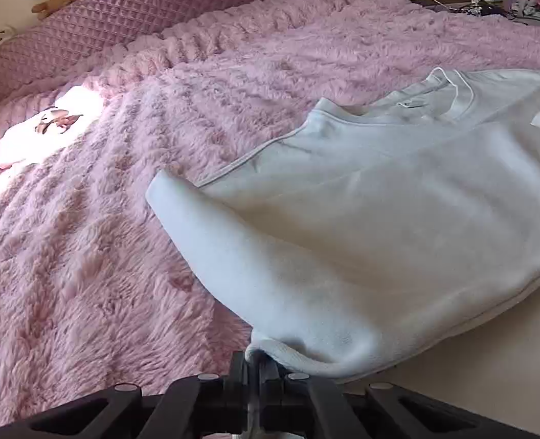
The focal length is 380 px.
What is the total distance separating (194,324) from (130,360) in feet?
0.14

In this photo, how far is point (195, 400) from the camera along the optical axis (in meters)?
0.09

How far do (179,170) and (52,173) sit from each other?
37.3cm

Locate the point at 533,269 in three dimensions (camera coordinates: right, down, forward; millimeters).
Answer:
(130, 20, 154)

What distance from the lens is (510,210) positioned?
20.3 cm

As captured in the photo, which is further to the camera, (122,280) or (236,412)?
(122,280)

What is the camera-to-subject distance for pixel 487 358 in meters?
0.14

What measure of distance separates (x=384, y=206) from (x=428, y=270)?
0.212 feet

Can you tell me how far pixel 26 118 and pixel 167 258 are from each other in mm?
1438

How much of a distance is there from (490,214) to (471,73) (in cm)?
30.1

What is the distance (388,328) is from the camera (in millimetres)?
133

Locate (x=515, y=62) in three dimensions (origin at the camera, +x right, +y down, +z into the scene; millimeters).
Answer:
(356, -241, 439)

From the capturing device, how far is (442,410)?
7.6cm

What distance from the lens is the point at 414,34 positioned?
0.75m

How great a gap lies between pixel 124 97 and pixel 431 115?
106.5 centimetres

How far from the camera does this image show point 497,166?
243mm

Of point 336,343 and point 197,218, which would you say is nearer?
point 336,343

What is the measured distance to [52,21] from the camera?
1.49 meters

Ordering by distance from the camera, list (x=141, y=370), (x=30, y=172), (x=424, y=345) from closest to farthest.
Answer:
(x=424, y=345) → (x=141, y=370) → (x=30, y=172)

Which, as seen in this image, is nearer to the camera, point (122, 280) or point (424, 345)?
point (424, 345)

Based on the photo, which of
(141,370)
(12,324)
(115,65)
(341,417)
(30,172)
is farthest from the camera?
(115,65)

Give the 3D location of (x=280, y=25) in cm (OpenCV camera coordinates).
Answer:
(4.9, -77.5, 137.9)

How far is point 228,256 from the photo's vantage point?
18.3 centimetres
